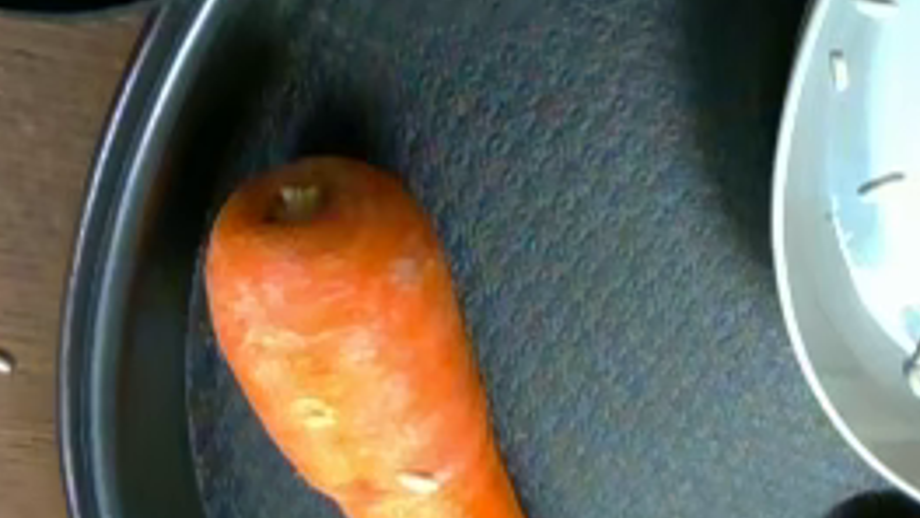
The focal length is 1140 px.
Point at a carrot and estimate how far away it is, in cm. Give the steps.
Pixel: (397, 435)
Endpoints: (306, 479), (487, 414)
Span in pixels = sqrt((487 - 306)^2 + (479 - 414)^2) = 192 px
Real span: about 2.8 cm
Depth = focal length * real span / span in pixels = 1140 * 2.8 / 192 = 16.6 cm
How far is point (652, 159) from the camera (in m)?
0.178
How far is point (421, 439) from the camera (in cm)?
16.1
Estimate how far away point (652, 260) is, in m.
0.189
